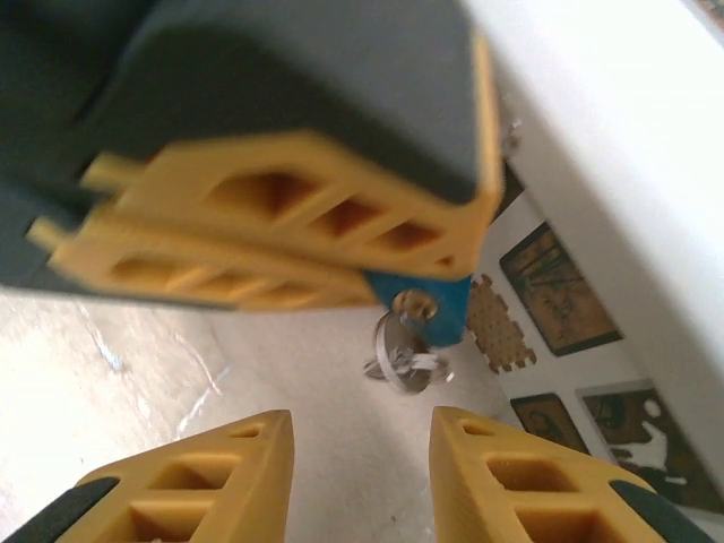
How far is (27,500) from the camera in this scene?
0.384 feet

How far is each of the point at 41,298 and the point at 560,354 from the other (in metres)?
0.150

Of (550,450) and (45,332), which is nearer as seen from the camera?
(550,450)

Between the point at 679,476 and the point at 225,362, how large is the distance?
0.382 feet

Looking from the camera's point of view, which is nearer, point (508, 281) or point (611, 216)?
point (611, 216)

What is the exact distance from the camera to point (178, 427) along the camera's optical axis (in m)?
0.129

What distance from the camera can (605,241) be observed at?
81 millimetres

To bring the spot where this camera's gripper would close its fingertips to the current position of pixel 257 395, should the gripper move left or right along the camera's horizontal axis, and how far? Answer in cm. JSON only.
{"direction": "left", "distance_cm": 3.2}

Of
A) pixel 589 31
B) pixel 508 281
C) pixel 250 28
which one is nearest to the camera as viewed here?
pixel 250 28

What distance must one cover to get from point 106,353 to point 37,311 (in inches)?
0.98

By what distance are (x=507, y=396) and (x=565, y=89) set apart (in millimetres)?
99

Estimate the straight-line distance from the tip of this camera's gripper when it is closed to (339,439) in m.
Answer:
0.045

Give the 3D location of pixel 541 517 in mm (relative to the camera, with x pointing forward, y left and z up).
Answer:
(60, -25, -34)

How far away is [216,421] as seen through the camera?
0.430ft

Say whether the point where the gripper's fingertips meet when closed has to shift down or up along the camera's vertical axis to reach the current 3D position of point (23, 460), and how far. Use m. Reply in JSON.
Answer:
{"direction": "down", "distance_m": 0.018}

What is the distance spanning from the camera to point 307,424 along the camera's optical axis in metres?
0.135

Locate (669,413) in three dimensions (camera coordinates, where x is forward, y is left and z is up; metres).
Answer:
(0.084, -0.059, -0.028)

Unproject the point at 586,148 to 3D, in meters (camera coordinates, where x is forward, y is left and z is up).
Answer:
(0.079, -0.041, 0.022)

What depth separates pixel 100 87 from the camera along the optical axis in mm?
31

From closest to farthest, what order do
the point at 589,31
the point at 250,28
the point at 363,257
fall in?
the point at 250,28, the point at 363,257, the point at 589,31

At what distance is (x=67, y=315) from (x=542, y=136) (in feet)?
0.457

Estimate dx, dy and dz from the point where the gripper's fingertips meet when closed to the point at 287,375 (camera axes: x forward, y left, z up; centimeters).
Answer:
(4.5, 2.3, 0.1)

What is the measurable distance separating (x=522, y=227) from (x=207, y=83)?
8.7 centimetres

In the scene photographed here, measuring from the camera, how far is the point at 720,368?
7.2cm

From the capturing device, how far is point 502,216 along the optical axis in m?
0.110

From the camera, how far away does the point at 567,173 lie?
0.270 ft

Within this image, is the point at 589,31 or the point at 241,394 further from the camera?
the point at 241,394
